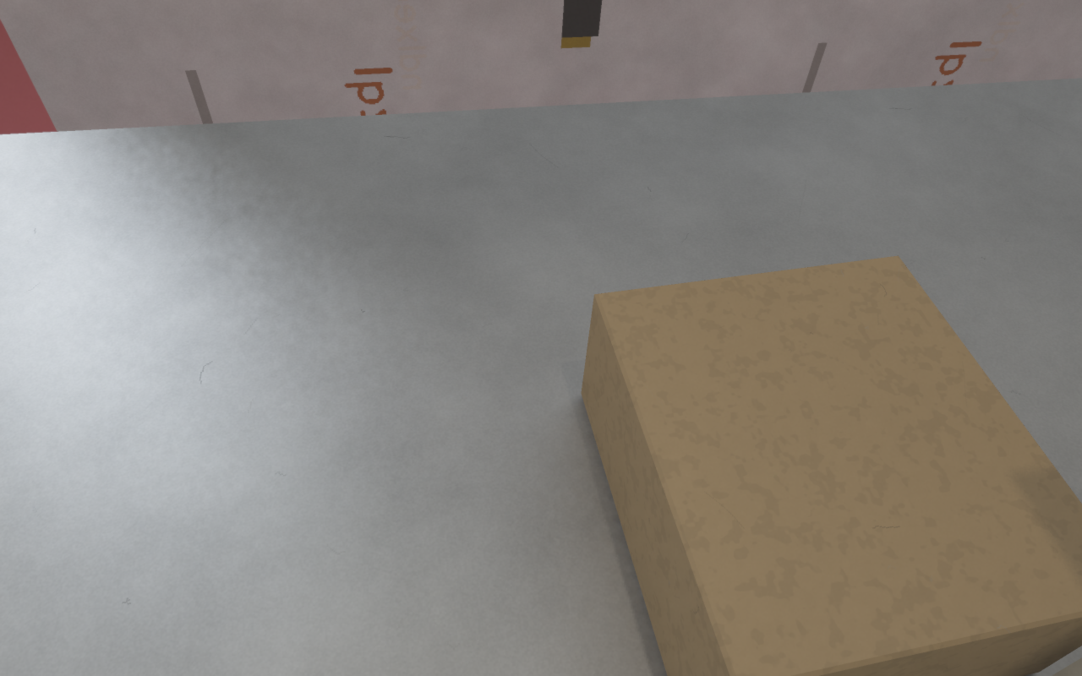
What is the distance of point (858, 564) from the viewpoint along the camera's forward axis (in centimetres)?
14.8

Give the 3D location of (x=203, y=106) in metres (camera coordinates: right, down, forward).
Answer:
(-0.182, -0.125, 0.416)

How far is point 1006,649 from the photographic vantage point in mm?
152

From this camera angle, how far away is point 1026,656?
161mm

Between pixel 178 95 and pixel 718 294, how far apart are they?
0.340 metres

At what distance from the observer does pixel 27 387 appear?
220mm

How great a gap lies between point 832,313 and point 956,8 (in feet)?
1.153

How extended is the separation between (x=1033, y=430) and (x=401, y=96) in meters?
0.342

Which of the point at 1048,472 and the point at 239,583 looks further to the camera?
the point at 239,583

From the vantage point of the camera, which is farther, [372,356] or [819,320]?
[372,356]

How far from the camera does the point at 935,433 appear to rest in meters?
0.169

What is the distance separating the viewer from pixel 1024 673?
0.175 meters

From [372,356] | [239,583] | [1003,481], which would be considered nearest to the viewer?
[1003,481]

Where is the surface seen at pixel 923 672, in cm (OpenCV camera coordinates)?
(7.5, 6.6, 15.1)

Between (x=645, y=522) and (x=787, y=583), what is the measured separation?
0.038 meters

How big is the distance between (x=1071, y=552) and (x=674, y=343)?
8.9 cm

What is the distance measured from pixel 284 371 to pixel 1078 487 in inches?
8.89

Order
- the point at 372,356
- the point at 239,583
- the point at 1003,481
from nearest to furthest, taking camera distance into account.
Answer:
the point at 1003,481 → the point at 239,583 → the point at 372,356

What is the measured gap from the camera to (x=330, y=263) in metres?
0.258

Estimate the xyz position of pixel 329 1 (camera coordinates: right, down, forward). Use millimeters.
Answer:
(-105, -168, 384)

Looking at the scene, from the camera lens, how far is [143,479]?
7.96 inches

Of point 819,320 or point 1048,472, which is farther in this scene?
point 819,320

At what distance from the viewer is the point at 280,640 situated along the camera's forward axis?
0.580ft
